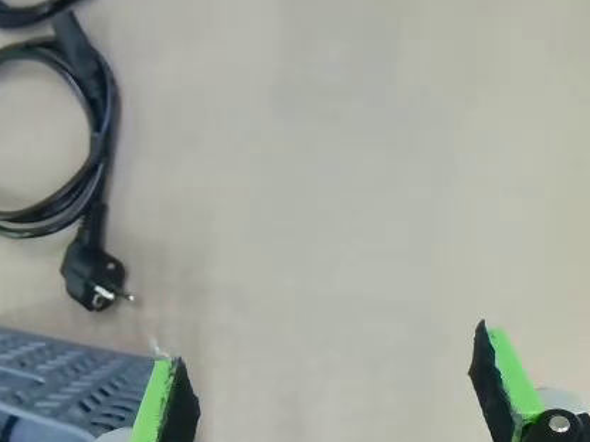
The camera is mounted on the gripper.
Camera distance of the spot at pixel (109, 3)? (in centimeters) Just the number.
32.0
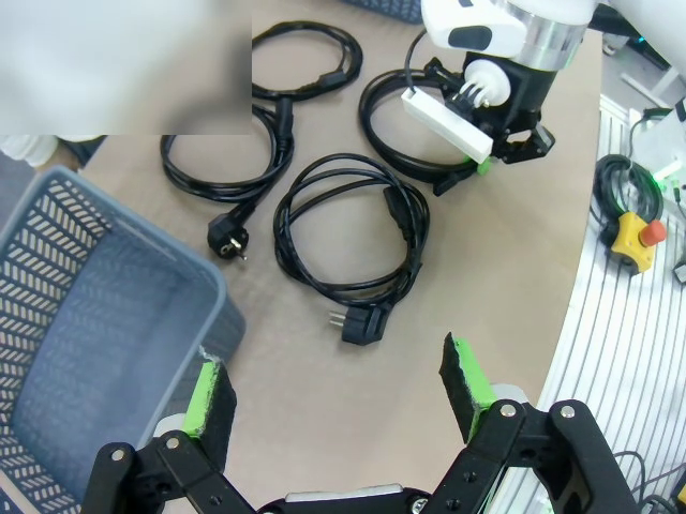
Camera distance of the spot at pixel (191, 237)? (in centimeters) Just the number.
39.0
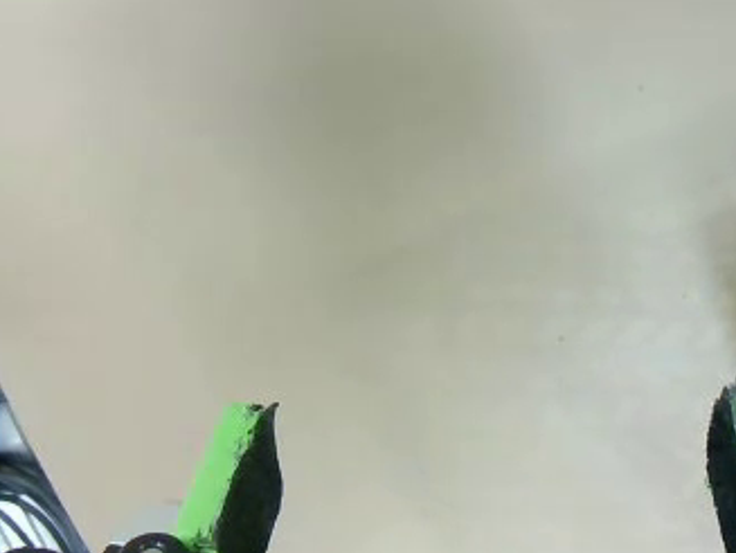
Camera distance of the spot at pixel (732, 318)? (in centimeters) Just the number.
29.5
